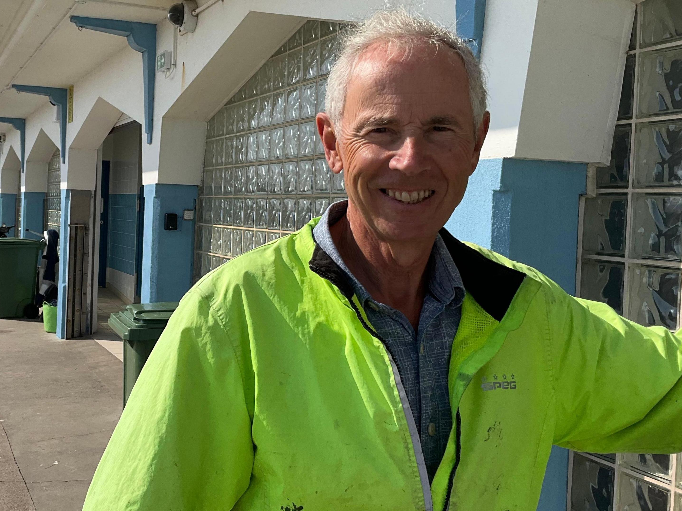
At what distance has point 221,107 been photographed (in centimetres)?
663

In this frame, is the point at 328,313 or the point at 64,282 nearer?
the point at 328,313

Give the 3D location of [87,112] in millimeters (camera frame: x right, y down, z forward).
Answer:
(-2921, -1646, 8763)

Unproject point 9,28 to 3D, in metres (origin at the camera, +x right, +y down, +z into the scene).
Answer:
(-3.11, -2.13, 7.13)

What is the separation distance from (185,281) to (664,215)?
4794 mm

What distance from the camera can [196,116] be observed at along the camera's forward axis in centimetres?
657

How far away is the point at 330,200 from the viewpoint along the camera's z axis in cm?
496

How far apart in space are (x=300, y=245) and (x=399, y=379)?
0.34m

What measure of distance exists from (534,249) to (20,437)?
4.23m

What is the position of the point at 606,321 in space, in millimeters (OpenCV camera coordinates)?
(621, 155, 1815)

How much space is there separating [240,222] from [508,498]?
196 inches

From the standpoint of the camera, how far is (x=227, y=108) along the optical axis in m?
6.59

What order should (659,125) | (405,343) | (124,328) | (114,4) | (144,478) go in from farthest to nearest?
(114,4) → (124,328) → (659,125) → (405,343) → (144,478)

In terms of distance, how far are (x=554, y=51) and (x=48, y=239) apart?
8983 millimetres

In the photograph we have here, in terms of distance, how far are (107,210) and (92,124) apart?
252 inches

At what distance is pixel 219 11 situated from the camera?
5473 millimetres

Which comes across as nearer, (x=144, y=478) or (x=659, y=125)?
(x=144, y=478)

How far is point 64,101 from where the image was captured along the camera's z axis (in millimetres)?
10047

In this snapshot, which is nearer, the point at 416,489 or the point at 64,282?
the point at 416,489

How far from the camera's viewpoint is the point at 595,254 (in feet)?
10.6

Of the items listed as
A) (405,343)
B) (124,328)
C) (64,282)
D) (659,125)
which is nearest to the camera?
(405,343)

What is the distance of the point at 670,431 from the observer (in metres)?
1.79

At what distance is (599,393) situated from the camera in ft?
5.69
